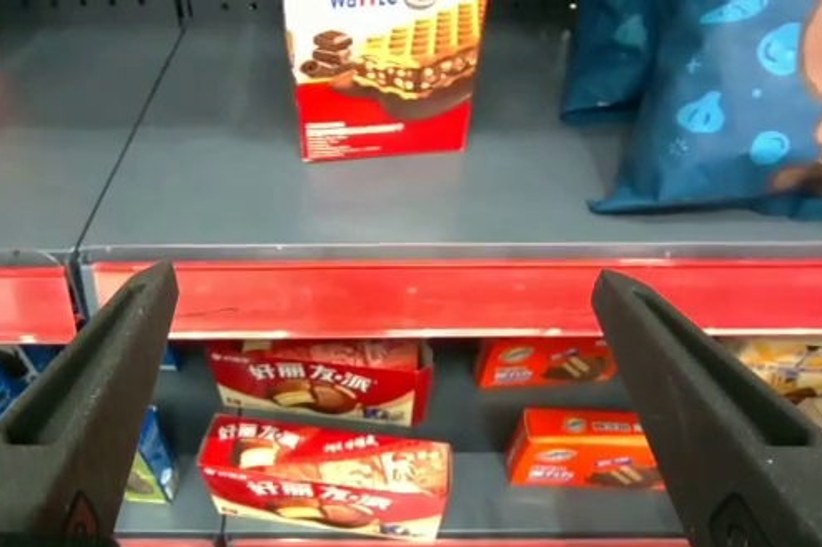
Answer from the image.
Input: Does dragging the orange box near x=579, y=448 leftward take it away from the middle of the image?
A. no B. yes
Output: A
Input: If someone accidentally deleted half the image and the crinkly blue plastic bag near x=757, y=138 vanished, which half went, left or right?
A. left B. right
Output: B
